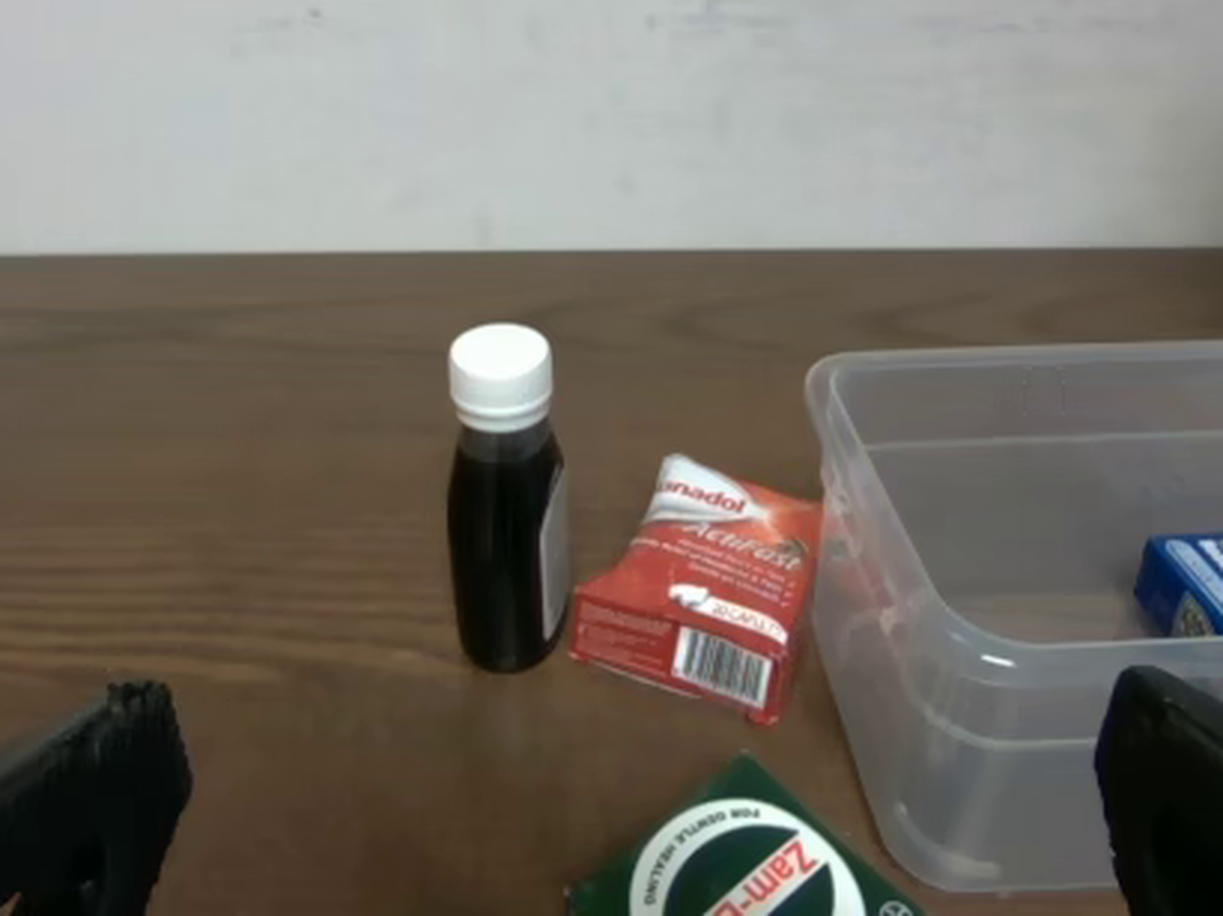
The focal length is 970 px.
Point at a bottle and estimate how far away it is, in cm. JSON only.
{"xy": [508, 466], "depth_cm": 28.3}
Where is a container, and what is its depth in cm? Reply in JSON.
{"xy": [1018, 458], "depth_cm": 31.8}
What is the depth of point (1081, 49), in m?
0.56
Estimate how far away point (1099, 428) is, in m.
0.31
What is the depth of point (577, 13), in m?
0.54
